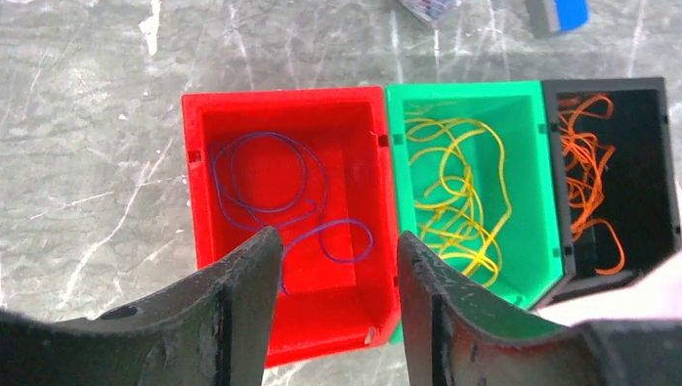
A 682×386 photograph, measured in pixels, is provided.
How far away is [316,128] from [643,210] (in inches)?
11.17

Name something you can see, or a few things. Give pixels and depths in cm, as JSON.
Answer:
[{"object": "green bin", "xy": [520, 110], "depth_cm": 30.3}, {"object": "black bin", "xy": [651, 135], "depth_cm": 33.0}, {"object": "blue block", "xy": [558, 5], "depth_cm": 36.8}, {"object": "red bin", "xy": [235, 116], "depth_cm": 25.7}]

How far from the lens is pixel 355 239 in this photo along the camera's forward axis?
32.7cm

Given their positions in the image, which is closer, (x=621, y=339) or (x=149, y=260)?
(x=621, y=339)

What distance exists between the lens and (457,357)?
0.210 ft

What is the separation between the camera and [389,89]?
0.26 meters

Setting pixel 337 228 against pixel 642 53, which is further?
pixel 642 53

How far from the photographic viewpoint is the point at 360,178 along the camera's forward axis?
0.985ft

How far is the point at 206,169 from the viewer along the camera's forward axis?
9.39 inches

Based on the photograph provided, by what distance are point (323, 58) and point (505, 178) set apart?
17.3 cm

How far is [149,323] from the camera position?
68mm

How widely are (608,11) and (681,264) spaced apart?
0.903 ft

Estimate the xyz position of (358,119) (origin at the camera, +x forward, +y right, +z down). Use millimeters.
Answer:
(287, 12, -50)

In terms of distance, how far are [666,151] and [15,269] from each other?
481mm

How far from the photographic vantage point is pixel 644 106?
332mm

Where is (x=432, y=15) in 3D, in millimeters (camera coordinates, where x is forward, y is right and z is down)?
(326, 72, -140)

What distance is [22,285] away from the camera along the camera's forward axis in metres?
0.28

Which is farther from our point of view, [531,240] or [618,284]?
[618,284]
